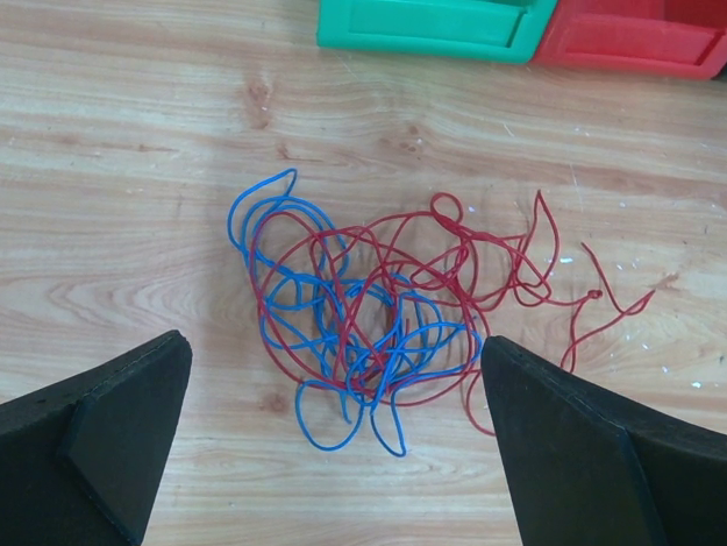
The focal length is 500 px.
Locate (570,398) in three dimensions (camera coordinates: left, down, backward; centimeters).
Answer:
(-4.0, 2.4, -9.7)

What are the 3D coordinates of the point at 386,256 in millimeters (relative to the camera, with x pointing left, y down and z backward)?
(-13, -9, -283)

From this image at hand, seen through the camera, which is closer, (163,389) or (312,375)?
(163,389)

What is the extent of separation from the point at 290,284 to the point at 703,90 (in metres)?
0.30

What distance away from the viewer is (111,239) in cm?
26.2

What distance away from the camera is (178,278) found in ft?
0.89

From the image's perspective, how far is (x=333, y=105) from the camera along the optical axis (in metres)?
0.29

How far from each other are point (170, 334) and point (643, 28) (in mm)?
295

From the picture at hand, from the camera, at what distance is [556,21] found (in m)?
0.27

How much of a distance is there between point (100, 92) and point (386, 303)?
0.20 m

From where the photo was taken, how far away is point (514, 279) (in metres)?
0.31

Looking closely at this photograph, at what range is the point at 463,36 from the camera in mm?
270

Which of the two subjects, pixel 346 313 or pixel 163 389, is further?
pixel 346 313

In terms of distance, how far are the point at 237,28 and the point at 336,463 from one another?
253mm

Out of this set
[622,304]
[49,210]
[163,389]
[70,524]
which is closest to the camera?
[70,524]

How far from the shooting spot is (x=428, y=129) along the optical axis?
0.992ft

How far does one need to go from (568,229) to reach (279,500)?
23.8cm

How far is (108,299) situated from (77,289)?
0.02 m

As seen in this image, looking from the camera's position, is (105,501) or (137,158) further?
(137,158)

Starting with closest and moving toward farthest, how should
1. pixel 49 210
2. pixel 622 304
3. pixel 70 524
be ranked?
pixel 70 524 → pixel 49 210 → pixel 622 304

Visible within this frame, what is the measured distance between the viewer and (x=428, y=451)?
0.30 meters

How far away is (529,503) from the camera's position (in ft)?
0.37

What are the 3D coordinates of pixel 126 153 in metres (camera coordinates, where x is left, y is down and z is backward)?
(0.128, -0.065, -0.265)
